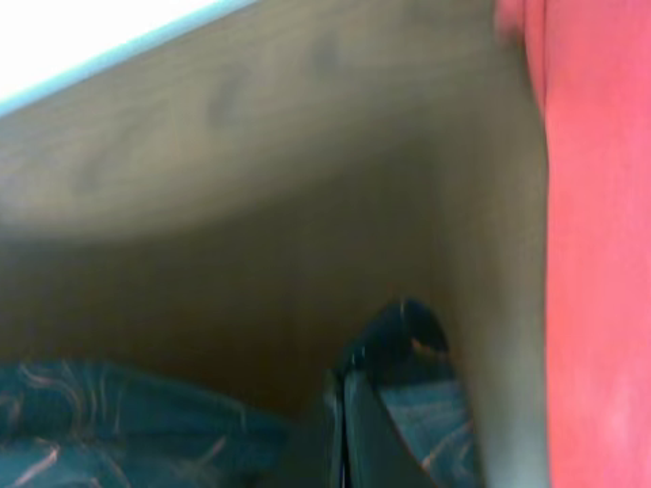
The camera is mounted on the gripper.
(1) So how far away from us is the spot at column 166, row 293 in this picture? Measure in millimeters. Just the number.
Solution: 352
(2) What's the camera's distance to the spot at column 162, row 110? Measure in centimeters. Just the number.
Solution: 36.1
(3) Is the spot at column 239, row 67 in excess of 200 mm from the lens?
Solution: yep
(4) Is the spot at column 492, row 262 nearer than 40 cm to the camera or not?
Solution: yep
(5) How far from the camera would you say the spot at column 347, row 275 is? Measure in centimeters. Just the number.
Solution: 31.1
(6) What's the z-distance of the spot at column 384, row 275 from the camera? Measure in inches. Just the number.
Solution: 11.9
